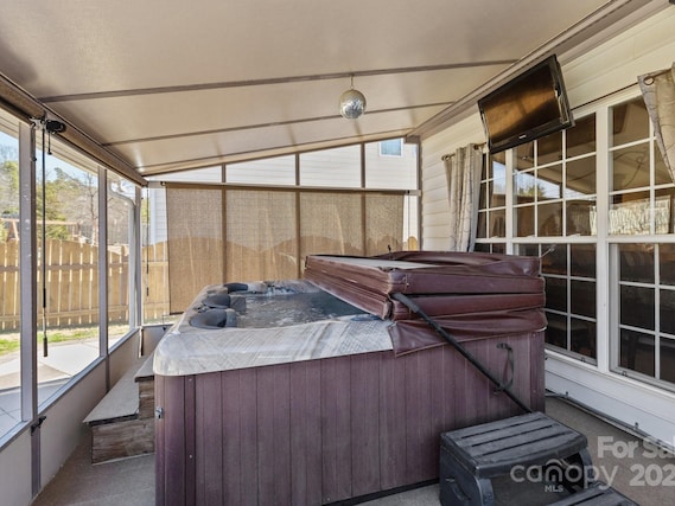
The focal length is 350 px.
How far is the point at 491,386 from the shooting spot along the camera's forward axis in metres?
2.08

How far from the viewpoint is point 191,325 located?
183 cm

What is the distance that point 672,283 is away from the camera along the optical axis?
2.37 metres

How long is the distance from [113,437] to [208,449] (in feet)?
4.16

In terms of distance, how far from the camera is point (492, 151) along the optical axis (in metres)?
3.43

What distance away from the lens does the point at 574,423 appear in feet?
8.86

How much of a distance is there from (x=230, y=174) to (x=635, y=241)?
4462 mm

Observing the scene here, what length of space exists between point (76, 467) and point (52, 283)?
4.86ft

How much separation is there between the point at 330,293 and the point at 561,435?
5.78 ft

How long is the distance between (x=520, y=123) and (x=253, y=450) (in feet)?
10.5

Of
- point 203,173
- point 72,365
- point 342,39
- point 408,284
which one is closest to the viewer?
point 408,284

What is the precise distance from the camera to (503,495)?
191cm

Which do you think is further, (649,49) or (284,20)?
(649,49)

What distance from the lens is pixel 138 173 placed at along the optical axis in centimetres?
430

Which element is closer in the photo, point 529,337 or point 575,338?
point 529,337

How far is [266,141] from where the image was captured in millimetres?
4313

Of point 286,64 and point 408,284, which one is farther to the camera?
point 286,64

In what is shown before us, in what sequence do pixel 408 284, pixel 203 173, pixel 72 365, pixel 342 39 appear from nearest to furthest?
pixel 408 284 → pixel 342 39 → pixel 72 365 → pixel 203 173

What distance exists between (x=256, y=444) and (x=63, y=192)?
273cm

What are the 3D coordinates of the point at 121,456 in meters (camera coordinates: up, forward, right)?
(-1.39, 2.41, -1.47)

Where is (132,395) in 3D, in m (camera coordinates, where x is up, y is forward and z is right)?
(-1.08, 2.69, -1.56)

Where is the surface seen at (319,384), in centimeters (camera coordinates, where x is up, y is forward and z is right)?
(-65, 175, -9)

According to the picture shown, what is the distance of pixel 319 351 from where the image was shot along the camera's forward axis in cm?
172
